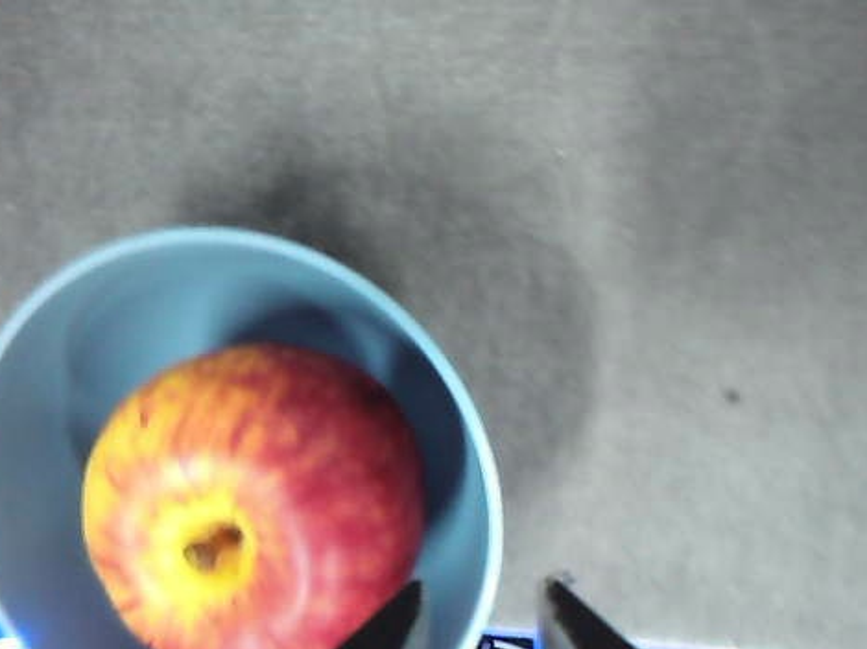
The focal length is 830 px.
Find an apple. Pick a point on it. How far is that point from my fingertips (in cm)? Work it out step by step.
Where the fingertips would meet: pixel (488, 600), depth ≈ 13.4 cm
Apple: pixel (255, 493), depth ≈ 16.5 cm
Ahead = object depth - fingertip depth = 16.5 - 13.4 = 3.1 cm
Right of the fingertips ≈ -4.6 cm
Down from the fingertips ≈ -1.5 cm
Total distance = √(ahead² + right² + down²) = √(3.1² + (-4.6)² + (-1.5)²) = 5.7 cm
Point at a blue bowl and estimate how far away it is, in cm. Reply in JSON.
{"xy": [155, 299], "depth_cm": 19.8}
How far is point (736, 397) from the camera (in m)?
0.218
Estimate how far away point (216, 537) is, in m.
0.174
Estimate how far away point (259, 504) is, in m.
0.166
